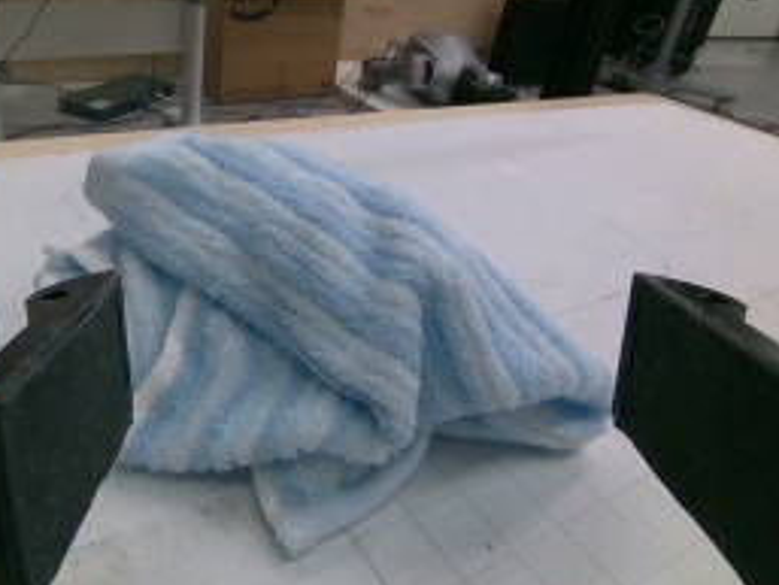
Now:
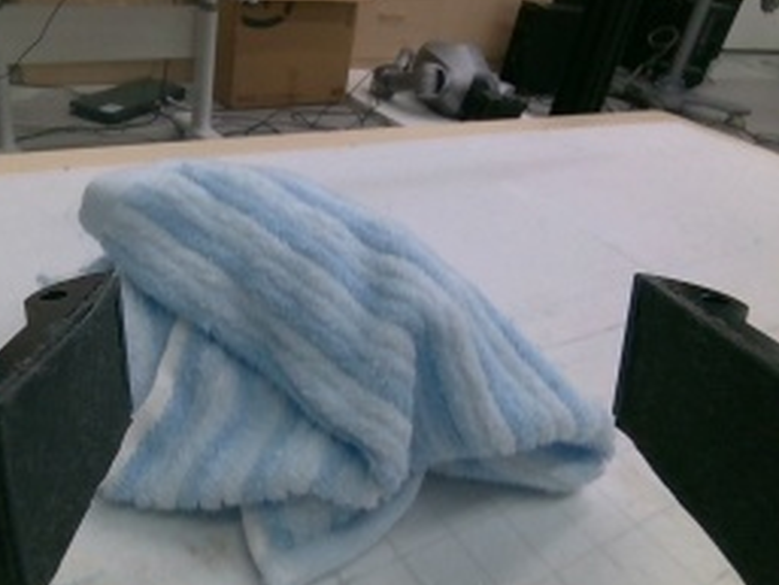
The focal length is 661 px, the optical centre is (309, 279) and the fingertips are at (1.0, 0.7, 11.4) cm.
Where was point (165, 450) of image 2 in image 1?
[176, 414]
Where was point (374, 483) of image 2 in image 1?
[383, 439]
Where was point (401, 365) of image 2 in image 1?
[408, 322]
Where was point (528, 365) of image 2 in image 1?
[531, 322]
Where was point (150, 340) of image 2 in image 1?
[157, 308]
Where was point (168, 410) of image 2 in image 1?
[177, 376]
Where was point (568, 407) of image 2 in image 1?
[571, 362]
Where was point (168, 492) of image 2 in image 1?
[180, 455]
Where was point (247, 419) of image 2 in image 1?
[255, 383]
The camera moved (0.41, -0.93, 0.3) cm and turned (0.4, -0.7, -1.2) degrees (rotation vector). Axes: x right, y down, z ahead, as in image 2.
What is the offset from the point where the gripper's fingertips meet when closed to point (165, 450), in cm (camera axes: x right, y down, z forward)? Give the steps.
Same point in image 1: (176, 414)
Lens distortion: small
Without the rotation = (176, 414) rotated by (-0.4, 0.7, 1.2) degrees = (181, 416)
Disparity in y = 416 − 450 = -34 px
Pixels from centre = 416 − 279 = 137 px
Depth = (focal length × move down − pixels from centre × move ahead) / disparity = (661 × (-0.93) − 137 × 0.3) / (-34) = (-614.73 − 41.1) / (-34) = -655.83 / (-34) = 19.3 cm
Right of the camera = (x − centre x) × depth / focal length = (165 − 309) × 19.3 / 661 = -4.2 cm
Down from the camera = (y − centre y) × depth / focal length = (450 − 279) × 19.3 / 661 = 5.0 cm
From the fingertips = (right, down, depth) − fingertips = (-4.2, 5.0, 19.3) − (1.0, 0.7, 11.4) = (-5.2, 4.3, 7.9) cm
Between the fingers? no
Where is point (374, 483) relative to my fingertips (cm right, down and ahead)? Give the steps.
Same point in image 1: (383, 439)
Lens distortion: small
Without the rotation = (383, 439) rotated by (-0.4, 0.7, 1.2) degrees = (388, 446)
Disparity in y = 446 − 483 = -37 px
Pixels from centre = 446 − 279 = 167 px
Depth = (focal length × move down − pixels from centre × move ahead) / disparity = (661 × (-0.93) − 167 × 0.3) / (-37) = (-614.73 − 50.1) / (-37) = -664.83 / (-37) = 18.0 cm
Right of the camera = (x − centre x) × depth / focal length = (374 − 309) × 18.0 / 661 = 1.8 cm
Down from the camera = (y − centre y) × depth / focal length = (483 − 279) × 18.0 / 661 = 5.6 cm
From the fingertips = (right, down, depth) − fingertips = (1.8, 5.6, 18.0) − (1.0, 0.7, 11.4) = (0.8, 4.9, 6.6) cm
Between the fingers? no
